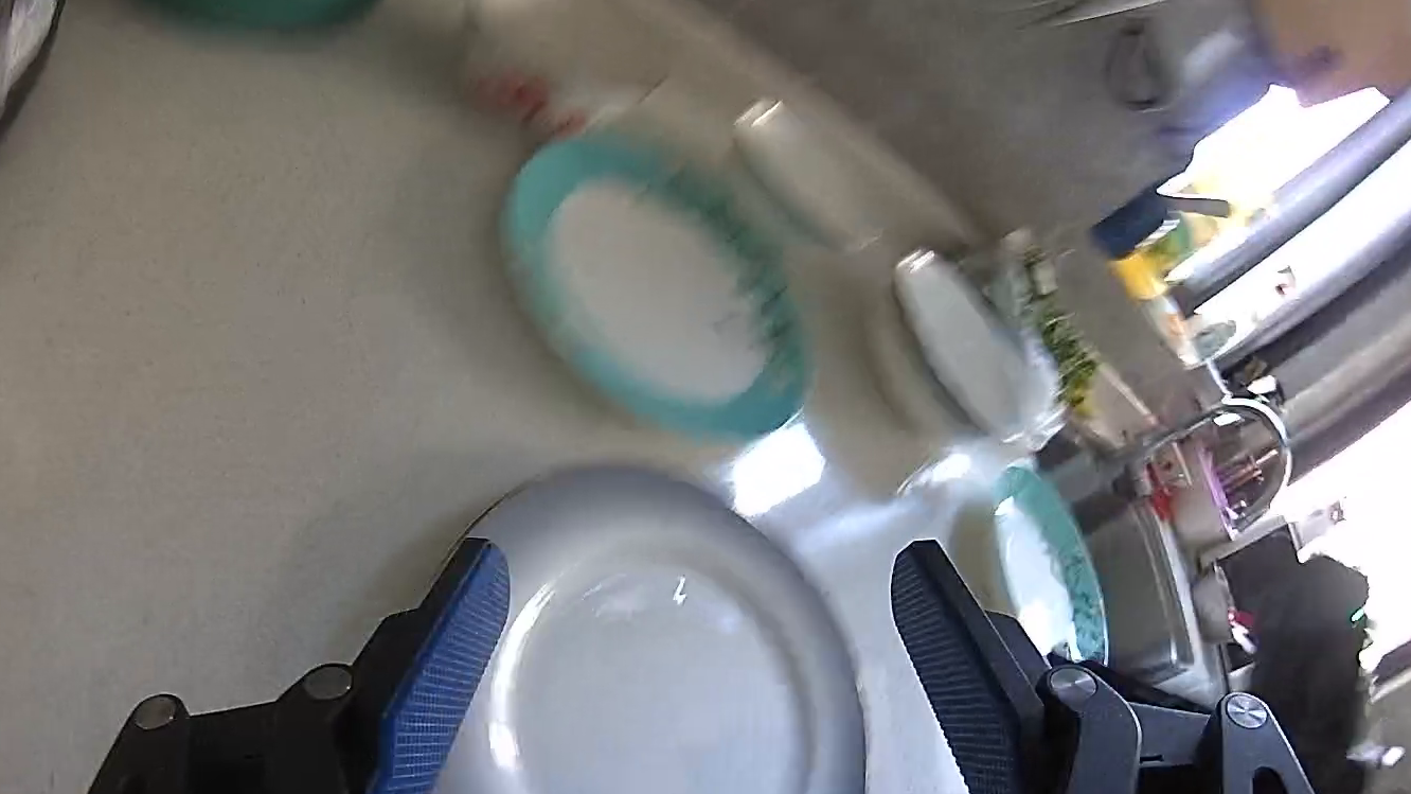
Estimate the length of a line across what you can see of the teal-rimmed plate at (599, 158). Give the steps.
Actual span ≈ 19.9 cm
Edge pixels: (542, 148), (773, 428)
Span in pixels = √((773 - 542)² + (428 - 148)²) = 363 px
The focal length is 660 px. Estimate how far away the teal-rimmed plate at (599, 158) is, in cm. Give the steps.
Depth = focal length × actual span / span in pixels = 660 × 19.9 / 363 = 36.2 cm
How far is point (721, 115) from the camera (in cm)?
50.4
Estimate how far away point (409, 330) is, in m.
0.247
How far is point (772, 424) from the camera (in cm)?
35.8
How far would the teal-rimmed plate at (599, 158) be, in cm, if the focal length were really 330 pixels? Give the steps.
Depth = focal length × actual span / span in pixels = 330 × 19.9 / 363 = 18.1 cm
